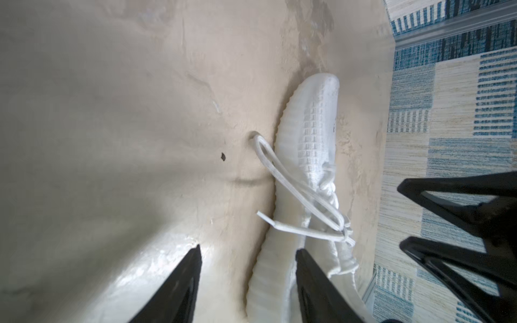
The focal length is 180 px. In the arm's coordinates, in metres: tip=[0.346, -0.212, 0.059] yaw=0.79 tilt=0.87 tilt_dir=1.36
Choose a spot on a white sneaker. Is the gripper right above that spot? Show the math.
White sneaker: pixel (310, 131)
Where the gripper would land: (201, 233)
Gap right in the picture ≈ 0.085 m
Gap up in the picture ≈ 0.069 m
Picture right, in the arm's axes = (cos(yaw), sin(yaw)) = (cos(0.79), sin(0.79)) = (0.704, 0.710)
Picture up, in the arm's axes = (-sin(yaw), cos(yaw)) = (-0.710, 0.704)
Move = gap right · picture right + gap up · picture up = 0.085 · (0.704, 0.710) + 0.069 · (-0.710, 0.704) = (0.011, 0.109) m
Goal = tip + move = (0.346, -0.212) + (0.011, 0.109) = (0.357, -0.103) m
Distance to move = √(0.011² + 0.109²) = 0.110 m
Lined up (within 0.02 m)? 0.110 ≥ 0.02, so no
